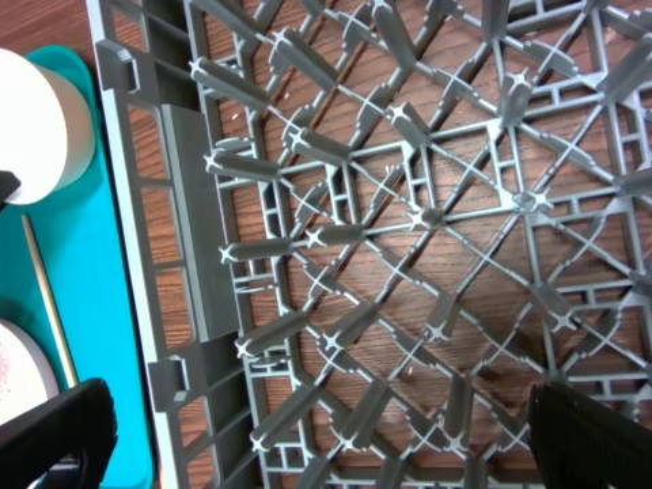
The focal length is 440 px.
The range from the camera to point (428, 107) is 11.3 in.
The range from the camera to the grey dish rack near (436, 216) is 10.4 in.
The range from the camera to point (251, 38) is 12.3 in.
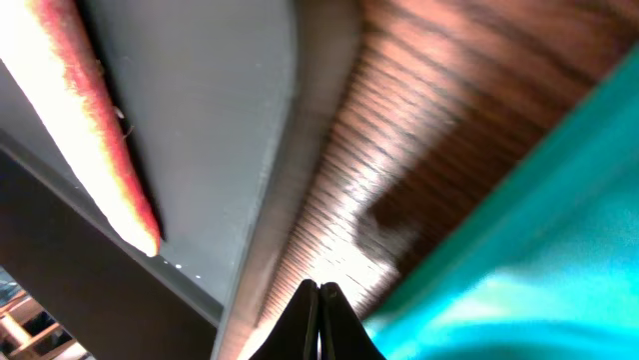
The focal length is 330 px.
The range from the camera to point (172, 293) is 6.9 in.
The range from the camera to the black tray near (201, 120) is 4.4 in.
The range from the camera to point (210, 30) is 3.7 in.
